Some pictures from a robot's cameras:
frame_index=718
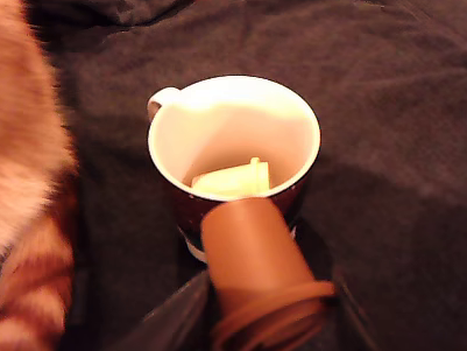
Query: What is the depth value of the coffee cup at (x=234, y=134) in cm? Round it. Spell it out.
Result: twenty-nine centimetres
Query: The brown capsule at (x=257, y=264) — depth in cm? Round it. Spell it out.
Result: twelve centimetres
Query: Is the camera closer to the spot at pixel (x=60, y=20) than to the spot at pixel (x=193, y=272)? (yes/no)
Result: no
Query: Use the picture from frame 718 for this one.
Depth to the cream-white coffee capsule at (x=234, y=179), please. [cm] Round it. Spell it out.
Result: twenty-seven centimetres
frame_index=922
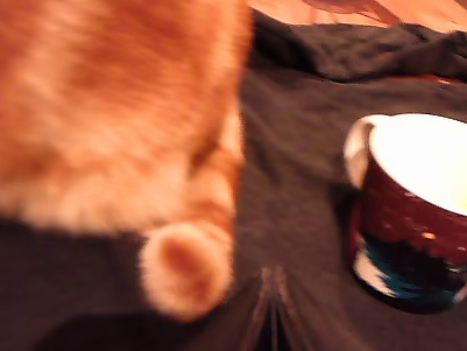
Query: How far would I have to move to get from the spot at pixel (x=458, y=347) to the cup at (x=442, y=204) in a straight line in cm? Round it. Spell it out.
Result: nine centimetres
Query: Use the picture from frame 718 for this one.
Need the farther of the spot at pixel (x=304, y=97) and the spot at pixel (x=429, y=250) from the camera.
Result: the spot at pixel (x=304, y=97)
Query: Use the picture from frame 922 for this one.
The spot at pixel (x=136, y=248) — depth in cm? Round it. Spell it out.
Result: twenty-eight centimetres
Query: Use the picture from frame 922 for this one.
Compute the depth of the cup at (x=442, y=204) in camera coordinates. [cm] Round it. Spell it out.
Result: twenty-three centimetres
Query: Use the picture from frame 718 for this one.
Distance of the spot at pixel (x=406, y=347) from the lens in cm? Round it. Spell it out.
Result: nine centimetres
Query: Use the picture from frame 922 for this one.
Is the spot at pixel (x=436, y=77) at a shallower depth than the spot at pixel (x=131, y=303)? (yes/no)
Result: no
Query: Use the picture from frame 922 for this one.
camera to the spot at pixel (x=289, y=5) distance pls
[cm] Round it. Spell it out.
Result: sixty centimetres
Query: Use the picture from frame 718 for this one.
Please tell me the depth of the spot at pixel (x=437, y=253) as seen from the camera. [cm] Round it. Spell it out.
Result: twenty-nine centimetres
